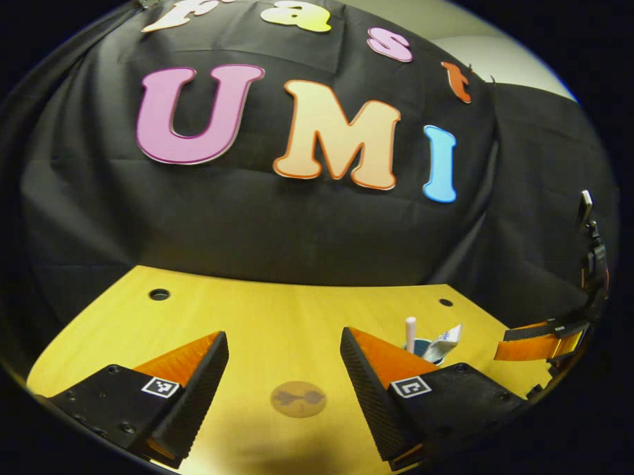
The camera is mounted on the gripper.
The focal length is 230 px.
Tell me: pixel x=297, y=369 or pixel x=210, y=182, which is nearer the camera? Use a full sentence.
Depth-wise, of pixel x=297, y=369 and pixel x=210, y=182, the nearer is pixel x=297, y=369.
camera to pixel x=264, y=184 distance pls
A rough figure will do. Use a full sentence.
The depth at pixel x=264, y=184 is 52 centimetres.
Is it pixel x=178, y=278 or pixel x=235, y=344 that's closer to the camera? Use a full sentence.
Of pixel x=178, y=278 and pixel x=235, y=344, the one in front from the camera's view is pixel x=235, y=344.
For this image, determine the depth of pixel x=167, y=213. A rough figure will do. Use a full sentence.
The camera sees pixel x=167, y=213 at a depth of 47 centimetres.
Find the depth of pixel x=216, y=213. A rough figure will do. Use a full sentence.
Pixel x=216, y=213 is at a depth of 51 centimetres.
